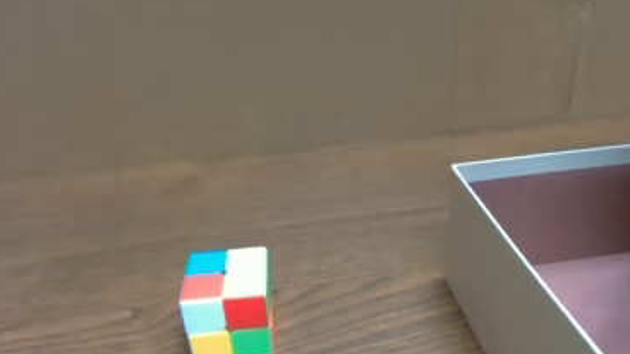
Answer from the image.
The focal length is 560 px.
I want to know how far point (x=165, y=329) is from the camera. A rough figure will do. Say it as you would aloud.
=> Three hundred seventy-one millimetres
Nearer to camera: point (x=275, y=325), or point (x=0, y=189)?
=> Point (x=275, y=325)
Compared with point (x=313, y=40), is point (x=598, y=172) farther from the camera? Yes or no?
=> No
